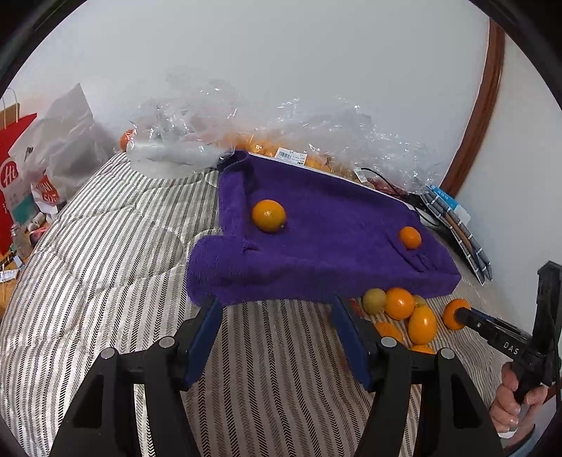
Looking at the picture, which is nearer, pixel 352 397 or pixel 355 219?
pixel 352 397

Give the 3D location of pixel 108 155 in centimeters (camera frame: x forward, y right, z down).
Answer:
(36.9, -41.2, -21.4)

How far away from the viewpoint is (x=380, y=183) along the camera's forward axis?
1.464 feet

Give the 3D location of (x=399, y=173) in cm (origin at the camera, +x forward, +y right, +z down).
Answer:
(43.6, 29.0, -16.7)

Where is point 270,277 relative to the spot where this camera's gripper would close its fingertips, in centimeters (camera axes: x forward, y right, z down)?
(2.7, -0.5, -1.0)

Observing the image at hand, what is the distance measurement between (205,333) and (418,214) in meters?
0.46

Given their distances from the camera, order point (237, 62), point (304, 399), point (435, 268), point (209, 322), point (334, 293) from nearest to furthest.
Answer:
point (209, 322) < point (304, 399) < point (334, 293) < point (435, 268) < point (237, 62)

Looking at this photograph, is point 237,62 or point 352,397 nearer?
point 352,397

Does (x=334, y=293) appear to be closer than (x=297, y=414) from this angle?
No

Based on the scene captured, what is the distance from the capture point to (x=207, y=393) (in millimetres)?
102

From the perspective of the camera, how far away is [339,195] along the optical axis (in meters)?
0.35

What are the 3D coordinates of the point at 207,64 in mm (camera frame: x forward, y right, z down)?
(308, -143, -364)

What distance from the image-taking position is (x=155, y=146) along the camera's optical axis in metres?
0.18

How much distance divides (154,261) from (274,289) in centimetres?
10.5

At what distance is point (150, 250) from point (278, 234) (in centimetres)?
13.1

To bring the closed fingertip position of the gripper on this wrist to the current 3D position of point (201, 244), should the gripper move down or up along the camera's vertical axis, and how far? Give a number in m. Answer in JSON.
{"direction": "up", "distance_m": 0.035}

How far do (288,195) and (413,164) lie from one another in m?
0.39

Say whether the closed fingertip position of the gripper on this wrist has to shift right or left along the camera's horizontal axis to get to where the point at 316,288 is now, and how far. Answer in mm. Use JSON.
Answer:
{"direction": "right", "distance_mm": 32}

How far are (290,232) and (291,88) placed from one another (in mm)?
349

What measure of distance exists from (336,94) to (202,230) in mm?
435

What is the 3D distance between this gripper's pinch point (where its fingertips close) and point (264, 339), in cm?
3.7

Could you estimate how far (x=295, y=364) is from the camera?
13.5 centimetres

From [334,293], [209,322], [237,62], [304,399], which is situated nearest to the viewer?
[209,322]

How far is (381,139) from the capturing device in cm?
43.0

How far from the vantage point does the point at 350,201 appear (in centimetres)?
35.6

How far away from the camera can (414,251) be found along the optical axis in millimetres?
299

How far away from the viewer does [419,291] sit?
0.709 ft
